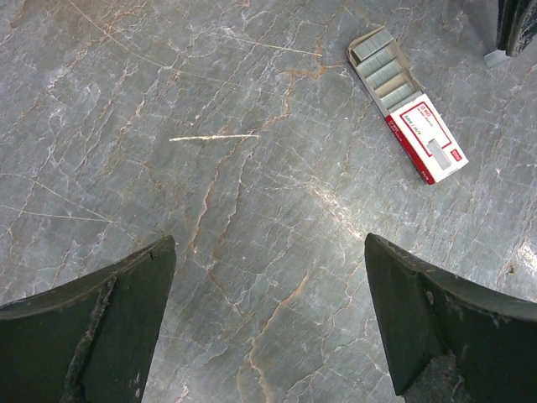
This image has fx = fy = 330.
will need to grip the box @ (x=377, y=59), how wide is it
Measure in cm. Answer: 4.1
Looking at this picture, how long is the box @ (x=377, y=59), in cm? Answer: 13.7
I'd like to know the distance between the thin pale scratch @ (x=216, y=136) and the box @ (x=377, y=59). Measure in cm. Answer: 15.5
